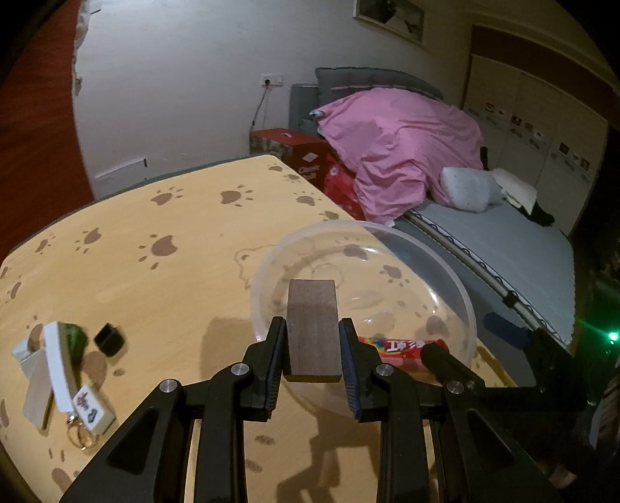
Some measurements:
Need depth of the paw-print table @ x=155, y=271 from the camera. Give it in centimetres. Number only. 24.4
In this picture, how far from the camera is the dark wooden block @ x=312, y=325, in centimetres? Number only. 11.4
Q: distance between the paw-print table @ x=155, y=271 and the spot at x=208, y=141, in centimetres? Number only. 152.3
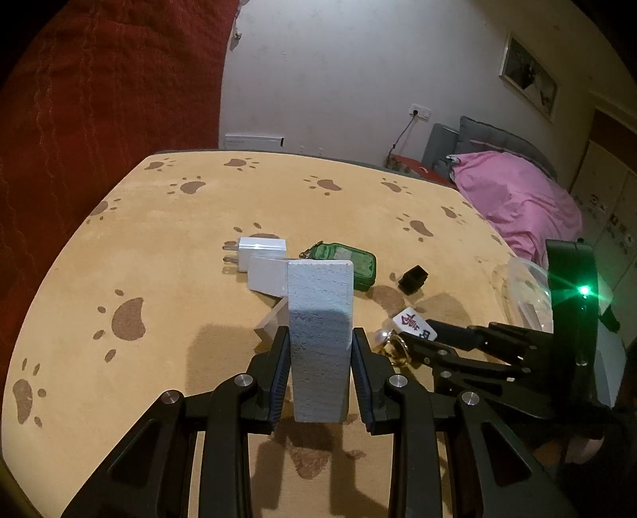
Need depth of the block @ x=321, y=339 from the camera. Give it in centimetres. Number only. 10.9
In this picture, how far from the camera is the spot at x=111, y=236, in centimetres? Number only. 21.7
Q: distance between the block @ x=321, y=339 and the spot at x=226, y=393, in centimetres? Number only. 5.2
